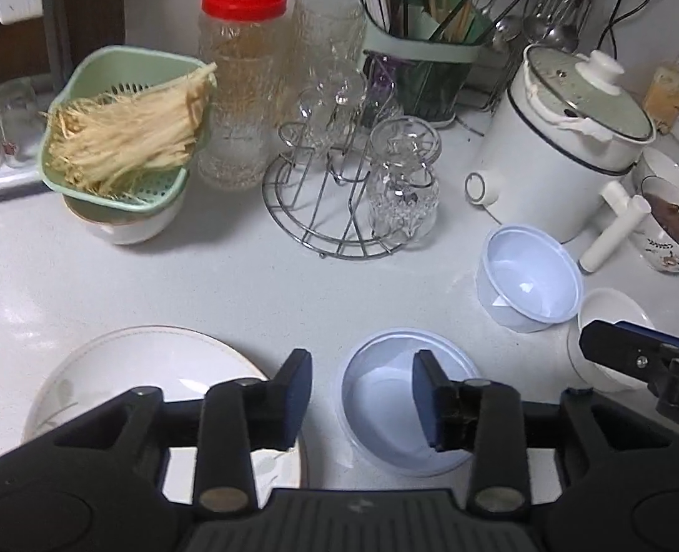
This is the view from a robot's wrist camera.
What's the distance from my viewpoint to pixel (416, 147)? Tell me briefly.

About 0.378 meters from the camera.

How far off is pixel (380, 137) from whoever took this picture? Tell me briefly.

Approximately 0.378 meters.

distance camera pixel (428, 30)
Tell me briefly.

0.489 meters.

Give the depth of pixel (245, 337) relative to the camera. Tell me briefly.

Around 0.388 meters.

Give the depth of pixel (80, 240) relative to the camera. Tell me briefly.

0.404 meters or so.

